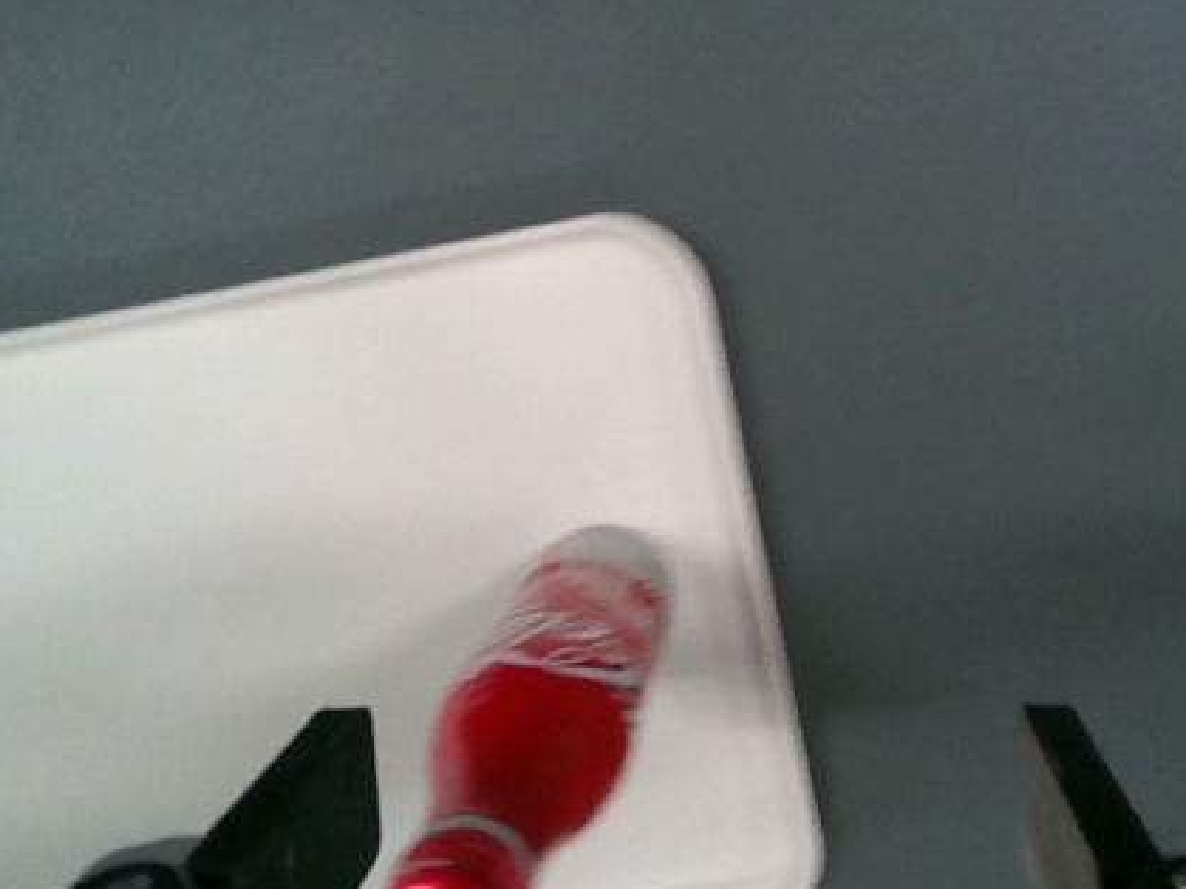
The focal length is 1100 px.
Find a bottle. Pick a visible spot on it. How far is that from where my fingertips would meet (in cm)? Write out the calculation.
Where the fingertips would meet: pixel (686, 727), depth ≈ 15.5 cm
Bottle: pixel (536, 720), depth ≈ 25.8 cm
Ahead = object depth - fingertip depth = 25.8 - 15.5 = 10.3 cm
Right of the fingertips ≈ -4.2 cm
Down from the fingertips ≈ 3.4 cm
Total distance = sqrt(ahead^2 + right^2 + down^2) = sqrt(10.3^2 + (-4.2)^2 + 3.4^2) = 11.6 cm
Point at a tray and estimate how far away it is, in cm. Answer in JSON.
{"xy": [154, 533], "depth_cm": 37.7}
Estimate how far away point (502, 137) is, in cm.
36.4
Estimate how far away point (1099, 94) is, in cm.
36.2
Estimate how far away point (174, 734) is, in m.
0.39
